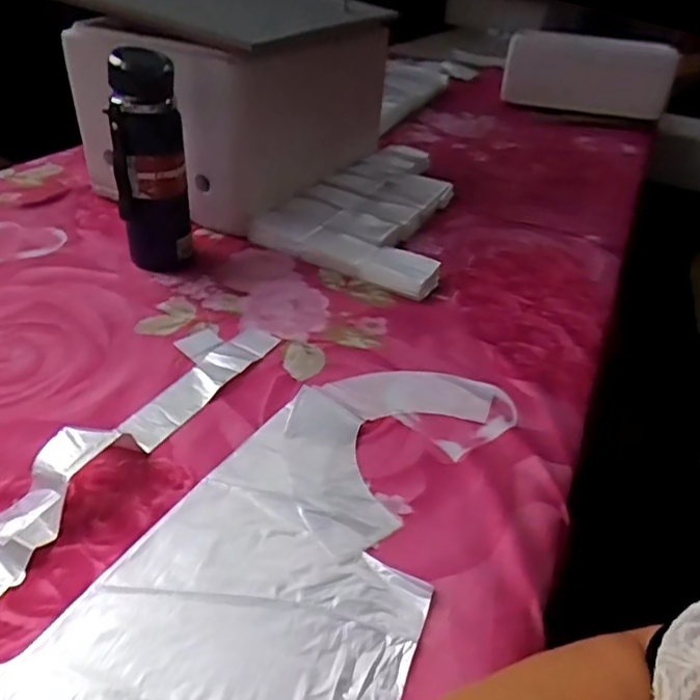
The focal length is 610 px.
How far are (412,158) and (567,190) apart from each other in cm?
27.5

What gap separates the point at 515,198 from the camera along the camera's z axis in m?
1.018

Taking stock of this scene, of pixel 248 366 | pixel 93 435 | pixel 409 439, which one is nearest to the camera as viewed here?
pixel 93 435

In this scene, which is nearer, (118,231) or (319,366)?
(319,366)

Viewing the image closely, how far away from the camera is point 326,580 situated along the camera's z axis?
1.417 feet

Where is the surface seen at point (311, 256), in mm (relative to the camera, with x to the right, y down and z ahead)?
(-49, -118, 772)

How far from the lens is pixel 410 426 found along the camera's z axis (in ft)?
1.851

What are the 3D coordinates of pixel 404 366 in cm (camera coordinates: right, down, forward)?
(5.6, 1.7, 63.4)

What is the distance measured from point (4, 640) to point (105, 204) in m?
0.633

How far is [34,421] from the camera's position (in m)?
0.530

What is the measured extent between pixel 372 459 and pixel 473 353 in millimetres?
189

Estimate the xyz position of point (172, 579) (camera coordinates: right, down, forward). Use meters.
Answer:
(-0.122, 0.158, 0.423)

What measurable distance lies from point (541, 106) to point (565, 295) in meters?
0.708

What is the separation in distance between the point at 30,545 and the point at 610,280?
73.2 centimetres

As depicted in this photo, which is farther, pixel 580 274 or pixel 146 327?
pixel 580 274

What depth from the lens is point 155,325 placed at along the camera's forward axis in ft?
2.113

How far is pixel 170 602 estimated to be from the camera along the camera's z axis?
406mm

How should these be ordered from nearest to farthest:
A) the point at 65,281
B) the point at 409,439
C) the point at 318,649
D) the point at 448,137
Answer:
the point at 318,649, the point at 409,439, the point at 65,281, the point at 448,137

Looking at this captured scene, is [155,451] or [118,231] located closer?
[155,451]

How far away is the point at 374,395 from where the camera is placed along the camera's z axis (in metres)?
0.590

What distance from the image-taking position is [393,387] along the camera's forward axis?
23.72 inches

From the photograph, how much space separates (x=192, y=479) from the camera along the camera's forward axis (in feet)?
1.623

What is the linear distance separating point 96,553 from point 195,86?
0.519 meters
